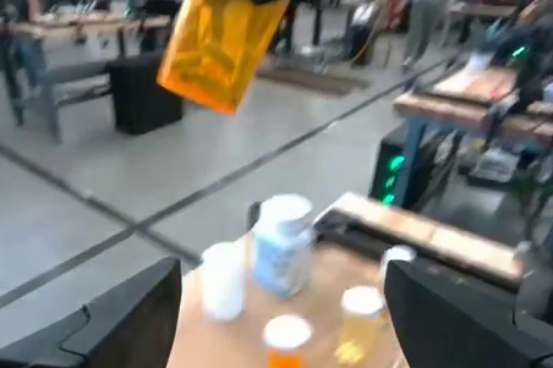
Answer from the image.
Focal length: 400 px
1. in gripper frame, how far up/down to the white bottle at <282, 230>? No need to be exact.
down by 8 centimeters
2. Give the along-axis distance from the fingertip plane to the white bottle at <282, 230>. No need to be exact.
22 centimeters
